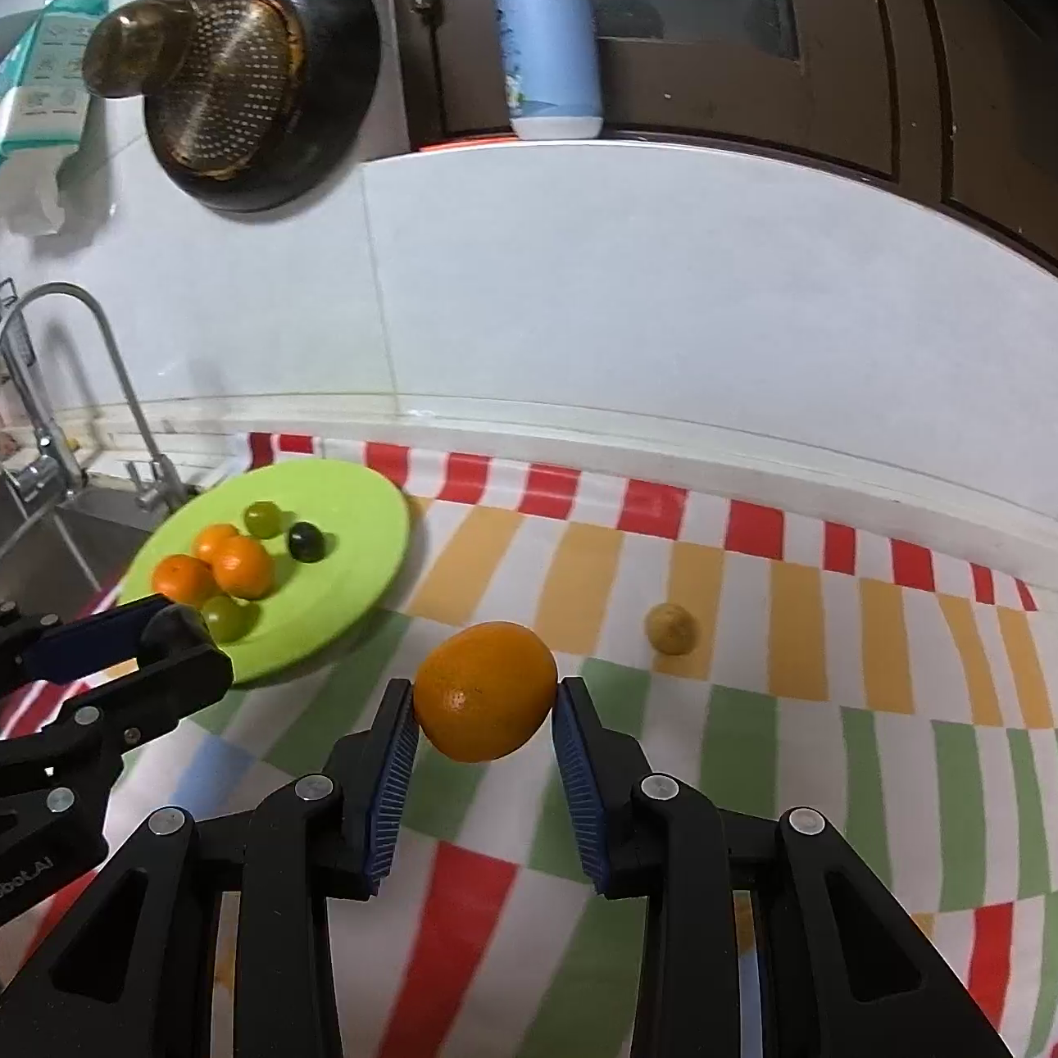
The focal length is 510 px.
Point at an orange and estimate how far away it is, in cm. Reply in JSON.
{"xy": [484, 689], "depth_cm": 10.8}
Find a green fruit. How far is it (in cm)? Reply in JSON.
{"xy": [261, 515], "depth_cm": 33.5}
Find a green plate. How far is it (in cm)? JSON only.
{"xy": [315, 601], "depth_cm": 29.3}
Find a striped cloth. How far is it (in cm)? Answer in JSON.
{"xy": [867, 678], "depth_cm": 21.9}
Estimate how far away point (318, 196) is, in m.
0.28
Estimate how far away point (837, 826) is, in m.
0.17
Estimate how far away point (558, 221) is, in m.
0.25
